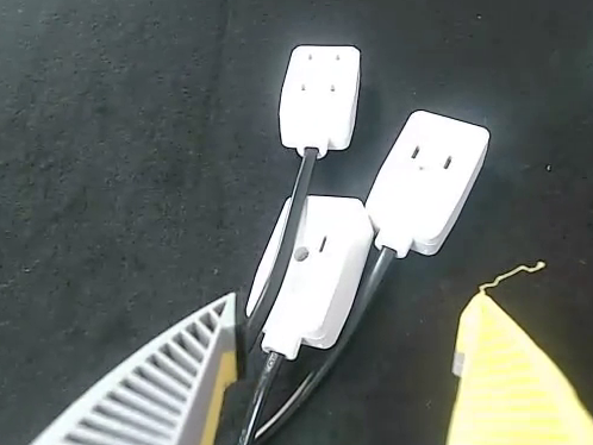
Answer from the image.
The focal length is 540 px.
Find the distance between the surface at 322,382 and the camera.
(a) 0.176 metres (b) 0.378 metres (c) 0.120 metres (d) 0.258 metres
(a)
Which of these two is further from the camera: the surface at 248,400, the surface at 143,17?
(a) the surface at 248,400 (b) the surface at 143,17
(b)
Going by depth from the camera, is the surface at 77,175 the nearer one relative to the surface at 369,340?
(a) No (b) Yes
(a)
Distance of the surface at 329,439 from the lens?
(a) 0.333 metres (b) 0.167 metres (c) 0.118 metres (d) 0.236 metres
(b)
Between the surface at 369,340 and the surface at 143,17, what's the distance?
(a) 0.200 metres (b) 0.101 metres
(a)
